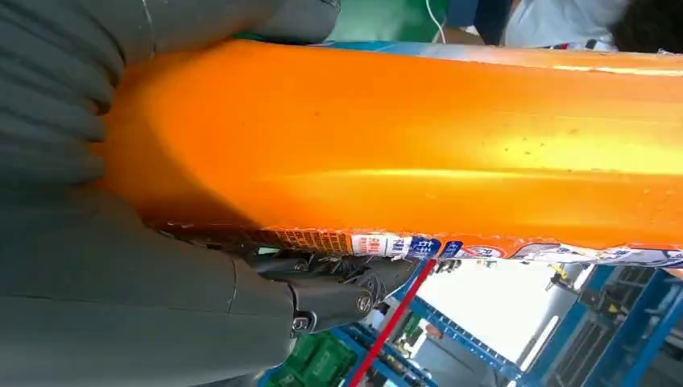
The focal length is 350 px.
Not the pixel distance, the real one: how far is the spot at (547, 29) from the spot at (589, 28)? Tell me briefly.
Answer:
The straight-line distance between the spot at (547, 29) and the spot at (589, 28) is 0.098 metres.
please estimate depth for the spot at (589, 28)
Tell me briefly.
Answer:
The spot at (589, 28) is at a depth of 0.798 metres.
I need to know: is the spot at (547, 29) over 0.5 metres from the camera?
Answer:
Yes
